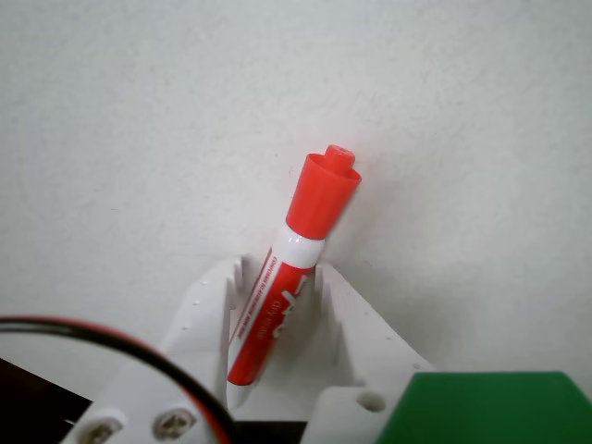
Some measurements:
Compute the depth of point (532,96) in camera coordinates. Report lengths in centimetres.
Approximately 10.5 centimetres.
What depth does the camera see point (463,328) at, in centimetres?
I'd say 15.0 centimetres.
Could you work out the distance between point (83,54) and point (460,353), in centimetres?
I'd say 20.2 centimetres.
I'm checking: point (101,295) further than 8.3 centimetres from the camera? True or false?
true
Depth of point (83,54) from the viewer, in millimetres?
I'd estimate 112 millimetres.
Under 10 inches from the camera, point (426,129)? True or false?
true
